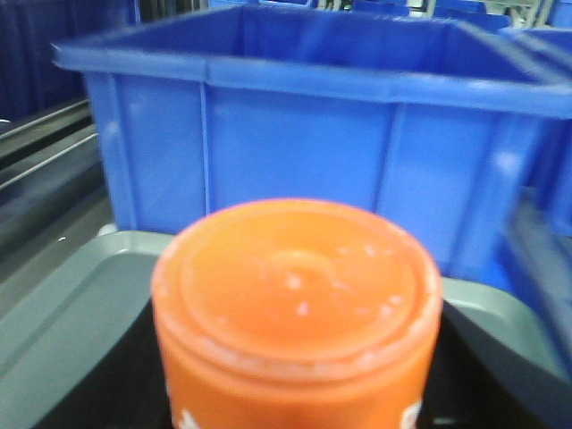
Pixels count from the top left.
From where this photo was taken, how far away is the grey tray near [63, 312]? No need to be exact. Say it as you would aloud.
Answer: Thirty-one centimetres
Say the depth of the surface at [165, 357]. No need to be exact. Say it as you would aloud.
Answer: Seven centimetres
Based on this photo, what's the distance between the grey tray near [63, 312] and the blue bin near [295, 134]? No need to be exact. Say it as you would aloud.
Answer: Twenty-one centimetres
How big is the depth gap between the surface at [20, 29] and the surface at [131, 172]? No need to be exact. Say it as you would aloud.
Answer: Twenty-six centimetres
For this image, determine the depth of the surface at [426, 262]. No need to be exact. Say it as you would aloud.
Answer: Nine centimetres
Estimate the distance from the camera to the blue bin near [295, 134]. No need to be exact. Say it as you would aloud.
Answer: Thirty-two centimetres
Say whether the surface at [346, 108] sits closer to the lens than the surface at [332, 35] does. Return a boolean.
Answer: True
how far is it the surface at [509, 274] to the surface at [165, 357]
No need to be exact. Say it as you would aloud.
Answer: Thirty-eight centimetres
